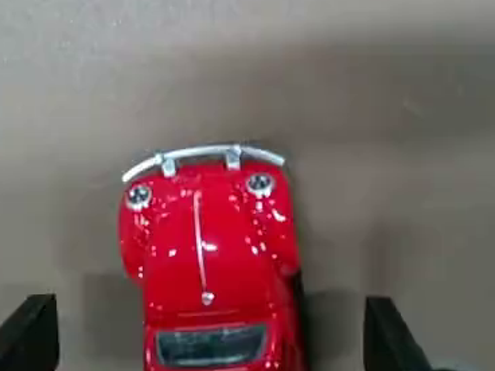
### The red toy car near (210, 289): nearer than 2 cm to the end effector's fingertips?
No

